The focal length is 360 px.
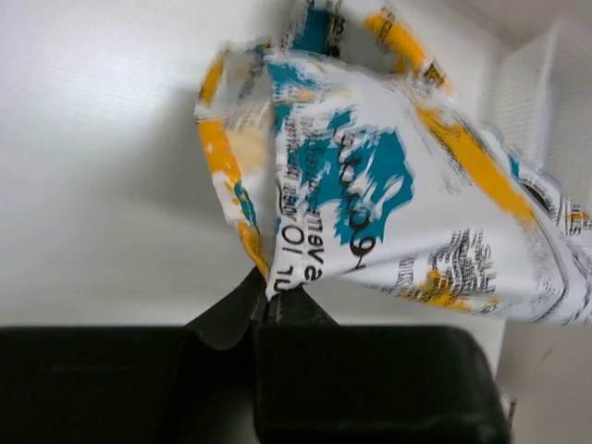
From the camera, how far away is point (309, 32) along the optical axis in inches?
14.36

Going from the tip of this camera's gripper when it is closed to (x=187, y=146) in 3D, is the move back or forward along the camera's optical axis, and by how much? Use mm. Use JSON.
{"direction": "forward", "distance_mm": 255}

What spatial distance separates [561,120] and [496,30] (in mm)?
276

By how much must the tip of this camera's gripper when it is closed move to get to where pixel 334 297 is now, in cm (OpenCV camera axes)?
(7.2, 8.9, 38.5)

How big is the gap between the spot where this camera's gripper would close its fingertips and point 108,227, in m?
0.294

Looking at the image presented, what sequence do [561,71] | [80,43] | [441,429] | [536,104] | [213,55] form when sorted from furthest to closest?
[561,71], [536,104], [213,55], [80,43], [441,429]

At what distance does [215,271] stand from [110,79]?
0.775 ft

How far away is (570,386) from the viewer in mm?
743

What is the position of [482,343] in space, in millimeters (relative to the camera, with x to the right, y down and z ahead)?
(400, 244, 745)

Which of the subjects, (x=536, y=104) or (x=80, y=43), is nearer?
(x=80, y=43)

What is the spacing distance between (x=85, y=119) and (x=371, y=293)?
446 millimetres

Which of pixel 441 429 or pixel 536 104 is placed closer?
pixel 441 429

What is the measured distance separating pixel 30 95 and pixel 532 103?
70.8 cm

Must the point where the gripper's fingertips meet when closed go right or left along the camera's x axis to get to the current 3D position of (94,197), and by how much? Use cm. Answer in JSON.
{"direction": "left", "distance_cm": 19.3}

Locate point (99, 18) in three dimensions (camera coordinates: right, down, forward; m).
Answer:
(-0.183, -0.200, 0.347)

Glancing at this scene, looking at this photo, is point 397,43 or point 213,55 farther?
point 213,55

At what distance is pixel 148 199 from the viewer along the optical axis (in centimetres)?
39.3

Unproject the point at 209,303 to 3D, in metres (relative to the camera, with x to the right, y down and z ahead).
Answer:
(-0.097, 0.096, 0.445)

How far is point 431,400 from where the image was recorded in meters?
0.030

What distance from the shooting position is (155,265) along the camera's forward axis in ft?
1.335

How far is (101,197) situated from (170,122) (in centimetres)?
10.7

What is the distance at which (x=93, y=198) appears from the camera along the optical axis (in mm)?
368

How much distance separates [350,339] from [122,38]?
1.369 feet

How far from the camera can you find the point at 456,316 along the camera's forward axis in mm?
687

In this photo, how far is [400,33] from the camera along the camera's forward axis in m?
0.351

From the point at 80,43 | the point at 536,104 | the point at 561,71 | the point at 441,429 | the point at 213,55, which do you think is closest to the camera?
the point at 441,429

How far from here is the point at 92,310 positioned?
1.255 ft
